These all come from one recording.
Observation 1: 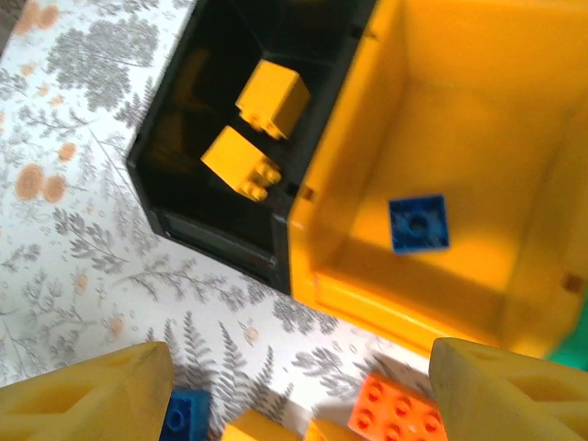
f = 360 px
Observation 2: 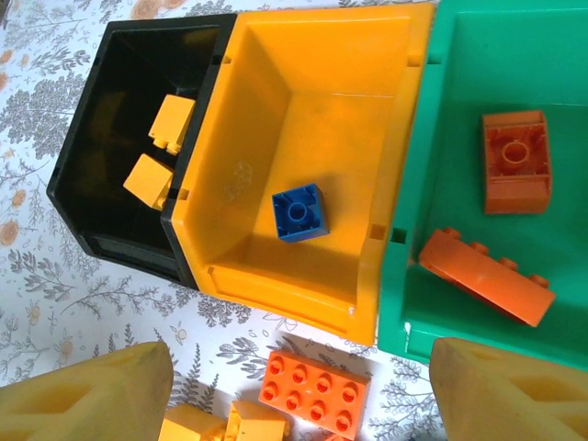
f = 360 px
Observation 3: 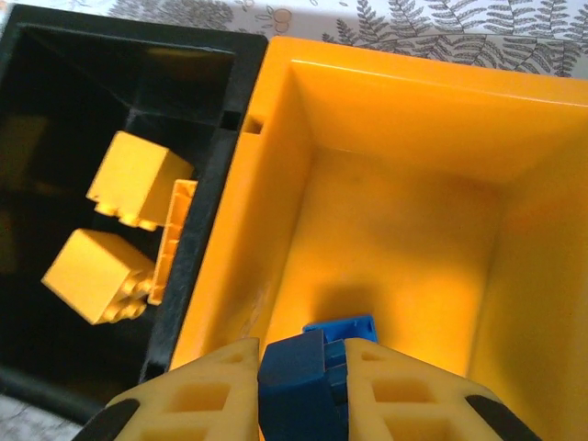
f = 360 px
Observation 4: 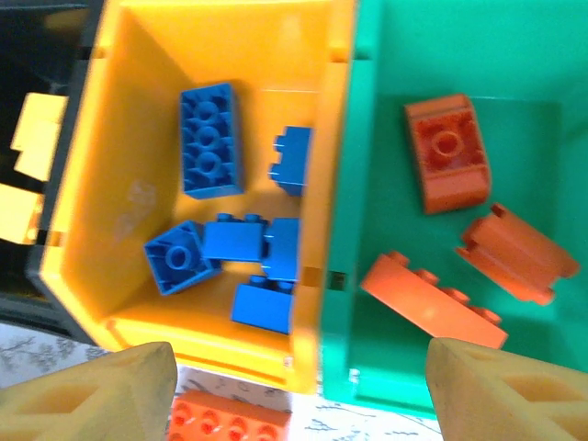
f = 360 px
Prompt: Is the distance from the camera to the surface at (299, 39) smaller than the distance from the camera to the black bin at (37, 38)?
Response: Yep

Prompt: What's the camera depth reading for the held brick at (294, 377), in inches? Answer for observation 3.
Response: 2.9 in

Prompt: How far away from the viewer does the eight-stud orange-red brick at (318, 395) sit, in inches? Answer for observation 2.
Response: 8.4 in

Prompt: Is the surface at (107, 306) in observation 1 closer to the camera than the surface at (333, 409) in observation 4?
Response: Nope

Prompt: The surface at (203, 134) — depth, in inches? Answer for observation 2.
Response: 8.4 in

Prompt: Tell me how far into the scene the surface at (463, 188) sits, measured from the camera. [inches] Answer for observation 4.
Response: 7.0 in

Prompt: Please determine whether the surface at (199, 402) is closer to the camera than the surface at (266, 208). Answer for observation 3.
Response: Yep

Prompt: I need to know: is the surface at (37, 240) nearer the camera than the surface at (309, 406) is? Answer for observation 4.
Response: Yep

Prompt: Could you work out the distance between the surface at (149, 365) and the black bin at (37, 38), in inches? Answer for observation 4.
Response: 8.8 in

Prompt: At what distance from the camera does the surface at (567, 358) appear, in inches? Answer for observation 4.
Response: 6.5 in

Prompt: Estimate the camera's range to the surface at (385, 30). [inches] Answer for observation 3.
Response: 8.1 in

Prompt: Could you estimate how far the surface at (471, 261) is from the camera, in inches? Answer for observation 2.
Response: 7.3 in

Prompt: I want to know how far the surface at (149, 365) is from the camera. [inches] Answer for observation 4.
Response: 3.1 in

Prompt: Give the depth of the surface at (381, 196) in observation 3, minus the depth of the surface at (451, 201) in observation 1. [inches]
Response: -1.4 in

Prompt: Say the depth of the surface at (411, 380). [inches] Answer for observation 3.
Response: 2.8 in

